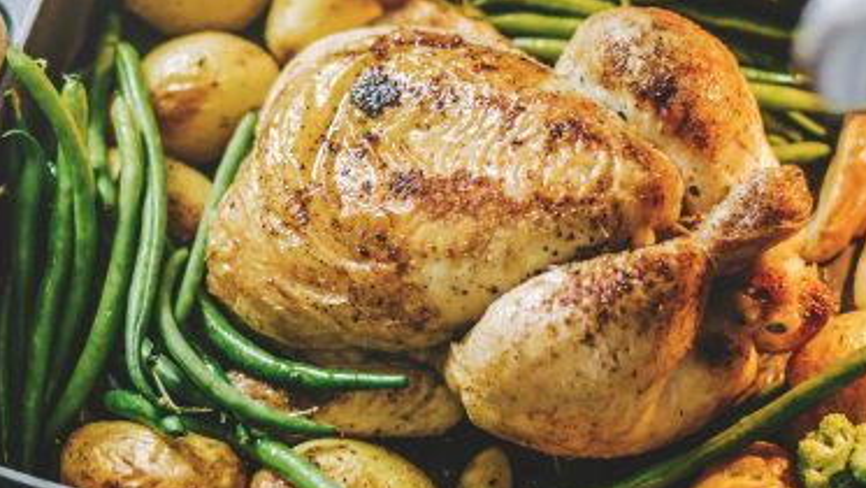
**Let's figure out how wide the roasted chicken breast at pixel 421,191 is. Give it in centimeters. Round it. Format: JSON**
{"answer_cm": 10}

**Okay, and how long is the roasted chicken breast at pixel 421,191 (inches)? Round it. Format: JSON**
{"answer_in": 6}

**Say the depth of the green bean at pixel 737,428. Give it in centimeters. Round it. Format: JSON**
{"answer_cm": 70}

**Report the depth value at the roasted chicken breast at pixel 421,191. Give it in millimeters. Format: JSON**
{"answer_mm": 675}

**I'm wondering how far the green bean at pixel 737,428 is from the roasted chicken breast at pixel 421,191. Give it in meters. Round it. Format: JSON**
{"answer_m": 0.13}

